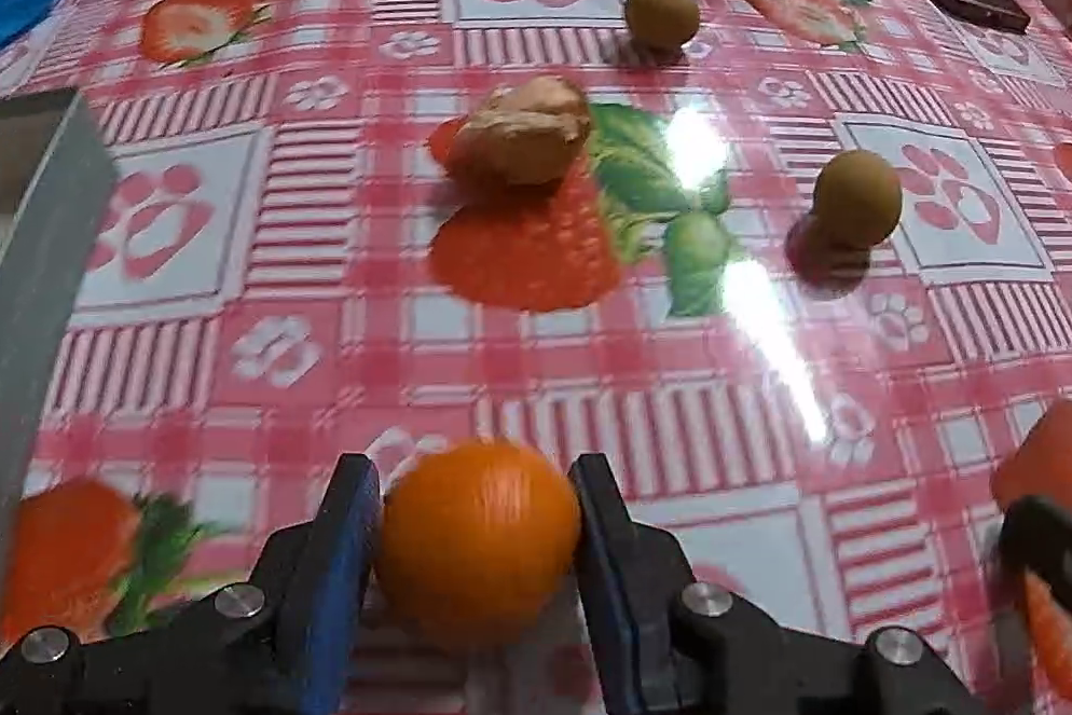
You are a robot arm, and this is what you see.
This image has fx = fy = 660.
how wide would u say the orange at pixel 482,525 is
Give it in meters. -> 0.029 m
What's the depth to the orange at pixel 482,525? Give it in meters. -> 0.092 m
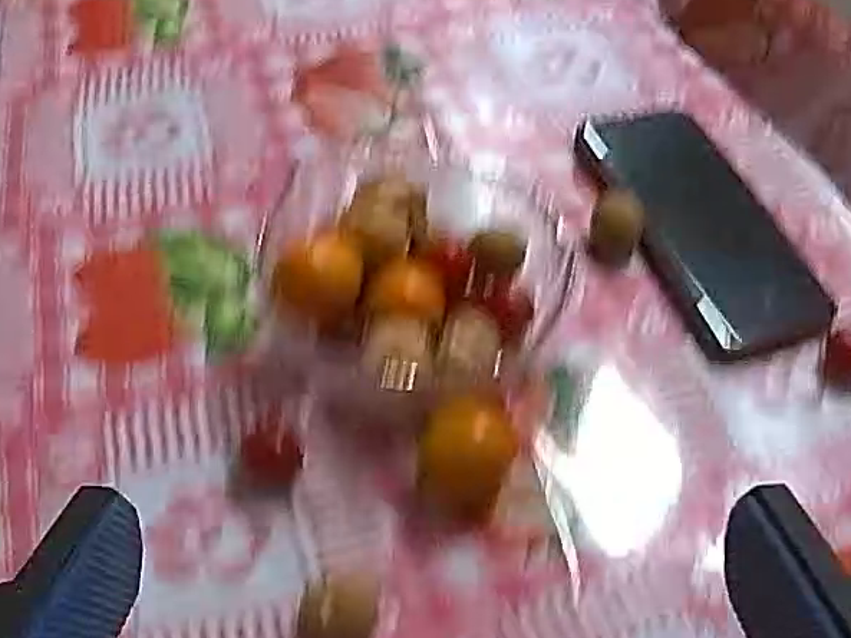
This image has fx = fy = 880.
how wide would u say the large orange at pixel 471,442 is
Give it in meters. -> 0.033 m
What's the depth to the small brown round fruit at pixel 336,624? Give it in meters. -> 0.265 m
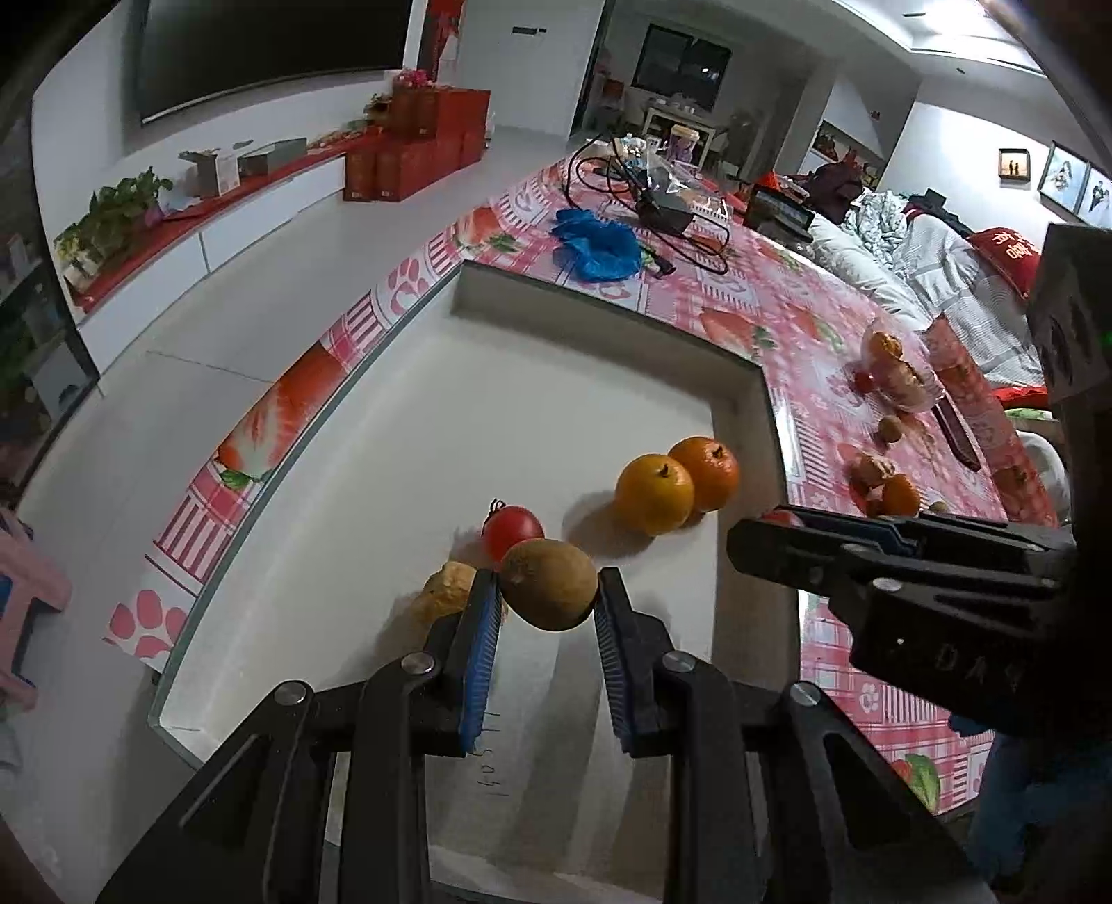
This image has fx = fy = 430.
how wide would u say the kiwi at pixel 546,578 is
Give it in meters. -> 0.026 m
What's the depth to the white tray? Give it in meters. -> 0.228 m
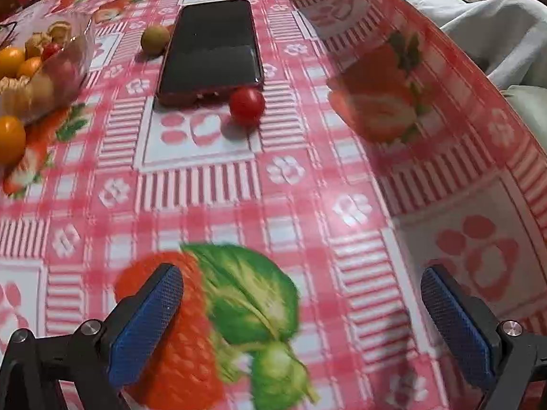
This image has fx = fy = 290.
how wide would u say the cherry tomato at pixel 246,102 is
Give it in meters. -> 0.020 m
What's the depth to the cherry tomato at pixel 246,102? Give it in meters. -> 0.158 m
